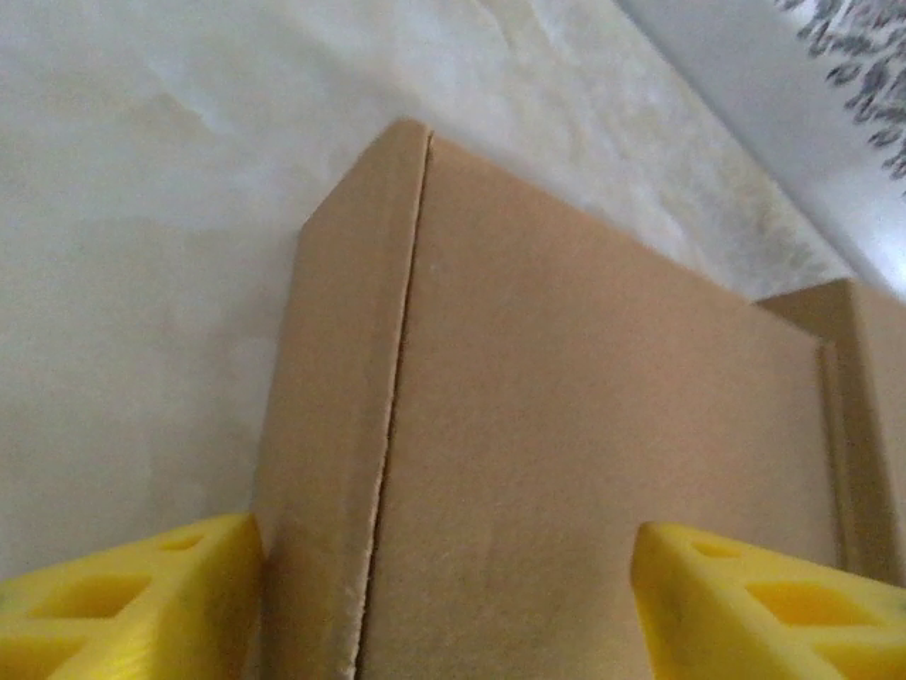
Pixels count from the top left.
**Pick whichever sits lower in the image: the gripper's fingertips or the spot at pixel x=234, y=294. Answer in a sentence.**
In the image, the gripper's fingertips appear lower than the spot at pixel x=234, y=294.

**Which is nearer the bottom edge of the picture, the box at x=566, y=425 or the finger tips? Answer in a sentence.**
The finger tips are nearer the bottom of the picture than the box at x=566, y=425.

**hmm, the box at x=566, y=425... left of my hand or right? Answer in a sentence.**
The box at x=566, y=425 lies to the gripper's right.

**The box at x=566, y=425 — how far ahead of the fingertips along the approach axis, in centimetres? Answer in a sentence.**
The gripper's remaining advance to be level with the box at x=566, y=425 is 1.6 cm.

